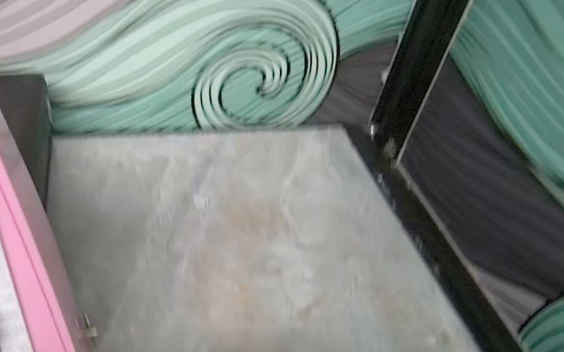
[request] I want to know how far point column 272, row 140 is from the camera. I need it in inches.
[reply] about 19.4 inches
[request] Distance to point column 465, row 6 exceeds distance to point column 184, row 260 by how much? I need it in inches.
[reply] about 4.9 inches
[request] Guess how far point column 141, row 229 is from the lens. I need it in inches.
[reply] about 14.2 inches
[request] Where along the depth axis is point column 332, row 171, counting from the camera? I need it in inches.
[reply] about 18.9 inches
[request] Is point column 517, row 127 nearer than 30 inches to the camera or not? Answer yes or no.
[reply] yes
[request] Judging from the image, how far is point column 141, row 229 from point column 184, row 260? I need it in inches.
[reply] about 1.7 inches
[request] Could you estimate how far point column 369, row 126 is from the camera? I need it in inches.
[reply] about 22.1 inches
[request] distance from point column 332, row 171 to point column 517, row 127? I need it in inches.
[reply] about 5.3 inches
